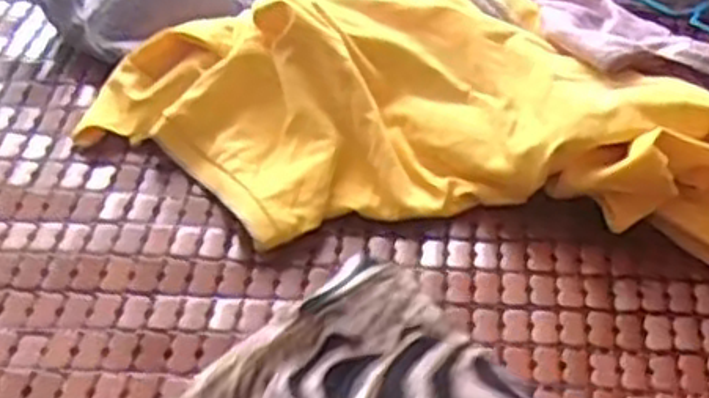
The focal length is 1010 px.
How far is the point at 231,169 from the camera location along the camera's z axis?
69.3 cm

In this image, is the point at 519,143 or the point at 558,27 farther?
the point at 558,27

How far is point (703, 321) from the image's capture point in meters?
0.62

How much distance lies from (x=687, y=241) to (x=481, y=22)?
0.22 metres

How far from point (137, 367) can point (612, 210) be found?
1.030 feet

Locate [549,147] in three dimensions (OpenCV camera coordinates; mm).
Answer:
(128, -34, 655)

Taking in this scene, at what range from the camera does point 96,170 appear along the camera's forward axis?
71.7cm

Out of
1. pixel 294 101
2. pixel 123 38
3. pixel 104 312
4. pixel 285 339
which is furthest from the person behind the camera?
pixel 123 38

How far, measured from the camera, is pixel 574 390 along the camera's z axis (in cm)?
58.1

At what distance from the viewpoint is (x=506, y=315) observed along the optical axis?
62.2 cm

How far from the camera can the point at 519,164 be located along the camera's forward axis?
2.198 ft

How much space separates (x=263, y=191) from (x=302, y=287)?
0.07 m

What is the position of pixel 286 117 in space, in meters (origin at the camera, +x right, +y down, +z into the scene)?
(-0.046, -0.057, 0.713)

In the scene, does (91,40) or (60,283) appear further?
(91,40)

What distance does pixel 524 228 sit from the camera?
2.221 feet

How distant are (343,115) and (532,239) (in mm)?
155

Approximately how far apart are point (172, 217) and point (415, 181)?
0.16 m

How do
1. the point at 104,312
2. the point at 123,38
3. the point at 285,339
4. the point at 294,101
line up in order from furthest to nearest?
the point at 123,38 > the point at 294,101 > the point at 104,312 > the point at 285,339

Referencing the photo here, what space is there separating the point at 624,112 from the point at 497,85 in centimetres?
9.4

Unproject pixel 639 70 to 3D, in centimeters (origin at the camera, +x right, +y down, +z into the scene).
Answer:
(20.1, -9.1, 69.8)

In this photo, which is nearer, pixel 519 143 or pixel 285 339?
pixel 285 339

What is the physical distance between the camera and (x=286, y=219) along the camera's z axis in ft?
2.16

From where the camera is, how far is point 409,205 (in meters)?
0.68
